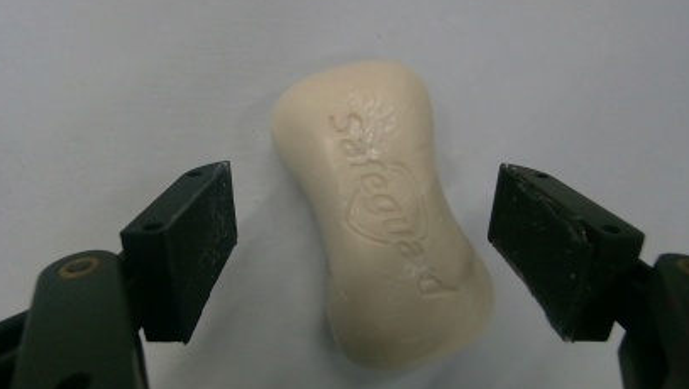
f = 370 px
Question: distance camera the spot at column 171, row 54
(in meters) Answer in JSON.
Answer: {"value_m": 0.133}

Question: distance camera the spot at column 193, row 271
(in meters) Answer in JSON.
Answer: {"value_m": 0.080}

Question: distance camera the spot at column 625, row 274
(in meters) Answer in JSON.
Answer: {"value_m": 0.072}

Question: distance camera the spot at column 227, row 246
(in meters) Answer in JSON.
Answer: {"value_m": 0.099}

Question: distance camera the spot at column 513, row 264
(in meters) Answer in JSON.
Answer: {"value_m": 0.096}

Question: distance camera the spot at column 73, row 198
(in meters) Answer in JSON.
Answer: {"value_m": 0.125}

